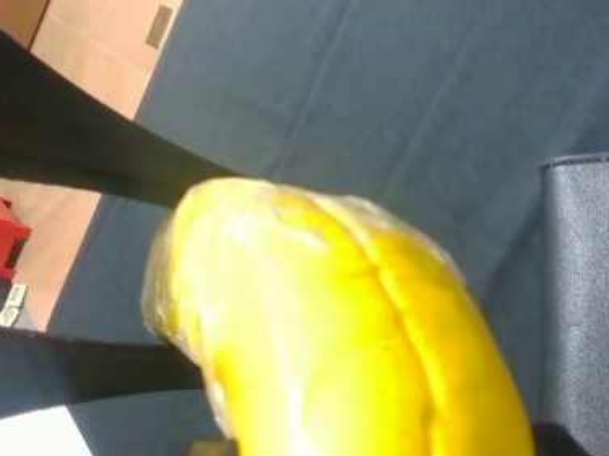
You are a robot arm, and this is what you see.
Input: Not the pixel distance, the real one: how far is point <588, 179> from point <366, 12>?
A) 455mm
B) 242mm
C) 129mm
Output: B) 242mm
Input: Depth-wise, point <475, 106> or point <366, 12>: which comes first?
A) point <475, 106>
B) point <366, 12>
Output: A) point <475, 106>
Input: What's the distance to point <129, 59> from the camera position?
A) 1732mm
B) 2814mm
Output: B) 2814mm
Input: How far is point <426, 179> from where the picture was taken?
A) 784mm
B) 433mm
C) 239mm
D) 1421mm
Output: B) 433mm
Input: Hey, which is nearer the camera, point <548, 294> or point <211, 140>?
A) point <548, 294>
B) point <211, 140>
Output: A) point <548, 294>
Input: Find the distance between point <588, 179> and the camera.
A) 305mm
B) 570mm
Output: A) 305mm
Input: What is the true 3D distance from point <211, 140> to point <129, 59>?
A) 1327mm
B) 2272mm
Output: B) 2272mm
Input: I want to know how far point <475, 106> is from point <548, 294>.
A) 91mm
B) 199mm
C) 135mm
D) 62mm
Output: C) 135mm
